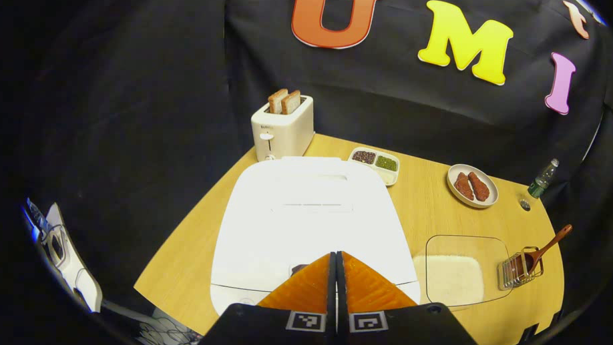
I need the actual distance from the surface at 414,71 to the surface at 381,254, not the on-screen one. Roughly is fine.
about 0.65m
Quick one: the surface at 447,107 nearer the lens than the surface at 393,6? Return a boolean.
false
Can you tell if the surface at 264,11 is more than 0.3m away from the camera? Return a boolean.
true
